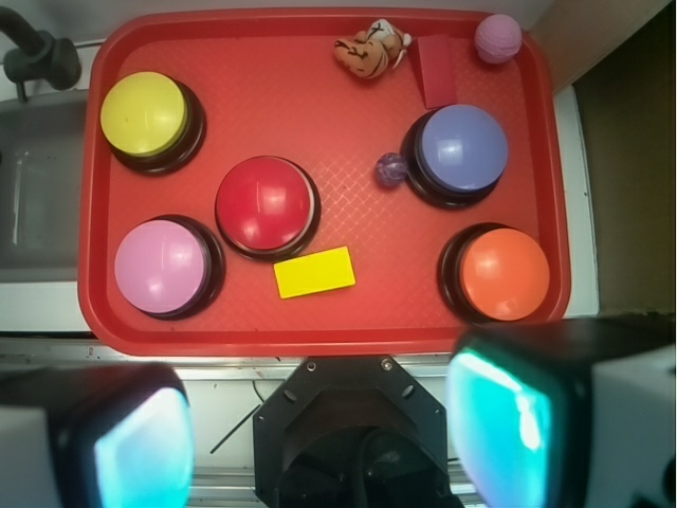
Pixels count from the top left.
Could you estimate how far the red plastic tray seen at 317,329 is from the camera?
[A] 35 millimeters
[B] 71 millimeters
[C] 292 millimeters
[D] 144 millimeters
[C] 292 millimeters
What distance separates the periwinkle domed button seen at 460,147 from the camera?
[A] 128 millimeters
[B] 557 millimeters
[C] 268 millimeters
[C] 268 millimeters
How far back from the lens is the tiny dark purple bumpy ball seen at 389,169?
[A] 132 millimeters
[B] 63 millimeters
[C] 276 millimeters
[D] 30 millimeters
[C] 276 millimeters
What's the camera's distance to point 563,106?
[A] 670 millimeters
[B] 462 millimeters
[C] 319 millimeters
[C] 319 millimeters
